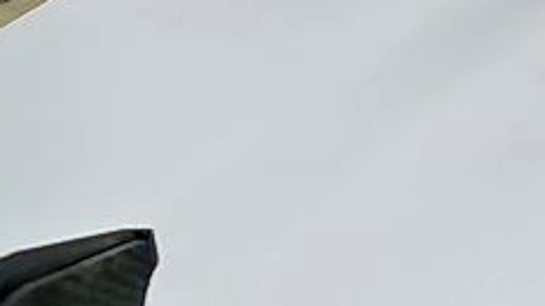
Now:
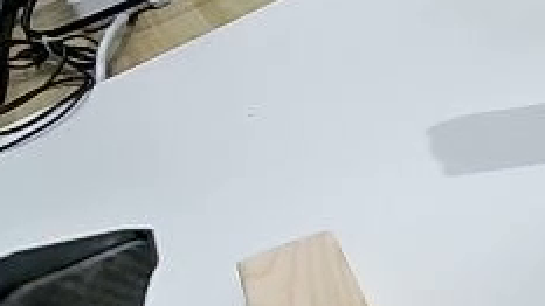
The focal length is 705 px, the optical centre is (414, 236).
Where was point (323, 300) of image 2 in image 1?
out of view
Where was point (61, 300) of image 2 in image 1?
on the gripper
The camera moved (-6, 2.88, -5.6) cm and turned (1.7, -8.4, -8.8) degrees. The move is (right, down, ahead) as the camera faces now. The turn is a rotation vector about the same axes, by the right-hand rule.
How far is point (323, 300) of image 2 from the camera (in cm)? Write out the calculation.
In image 1: out of view, so can't triangulate
Estimated depth ≈ 22.3 cm
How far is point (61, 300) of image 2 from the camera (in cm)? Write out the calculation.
In image 1: it moves with the camera, so can't triangulate
Estimated depth ≈ 7.5 cm
